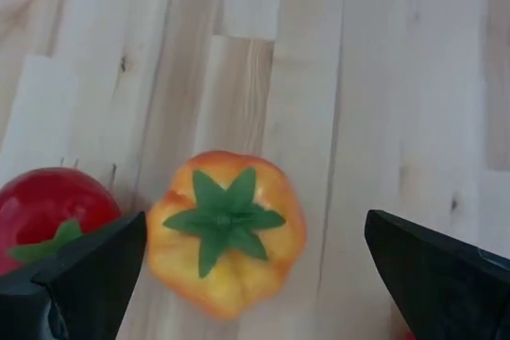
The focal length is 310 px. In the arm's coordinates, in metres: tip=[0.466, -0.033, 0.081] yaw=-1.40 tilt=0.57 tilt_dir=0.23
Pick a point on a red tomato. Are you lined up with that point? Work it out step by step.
Red tomato: at (53, 195)
Spot straight below the gripper: (254, 228)
Gap right in the picture ≈ -0.090 m
Gap up in the picture ≈ 0.015 m
Picture right, in the arm's axes = (cos(yaw), sin(yaw)) = (cos(-1.40), sin(-1.40)) = (0.170, -0.985)
Picture up, in the arm's axes = (-sin(yaw), cos(yaw)) = (0.985, 0.170)
Move = gap right × picture right + gap up × picture up = -0.090 × (0.170, -0.985) + 0.015 × (0.985, 0.170) = (-0.001, 0.091) m
New position = tip + move = (0.466, -0.033) + (-0.001, 0.091) = (0.465, 0.058) m
Distance to move = √((-0.001)² + 0.091²) = 0.091 m
Lined up (within 0.02 m)? 0.091 ≥ 0.02, so no
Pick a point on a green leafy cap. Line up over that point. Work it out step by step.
Green leafy cap: at (226, 217)
Spot straight below the gripper: (254, 228)
Gap right in the picture ≈ -0.011 m
Gap up in the picture ≈ 0.005 m
Picture right, in the arm's axes = (cos(yaw), sin(yaw)) = (cos(-1.40), sin(-1.40)) = (0.170, -0.985)
Picture up, in the arm's axes = (-sin(yaw), cos(yaw)) = (0.985, 0.170)
Move = gap right × picture right + gap up × picture up = -0.011 × (0.170, -0.985) + 0.005 × (0.985, 0.170) = (0.003, 0.012) m
New position = tip + move = (0.466, -0.033) + (0.003, 0.012) = (0.469, -0.021) m
Distance to move = √(0.003² + 0.012²) = 0.012 m
Lined up before moving (within 0.02 m)? 0.012 < 0.02, so yes
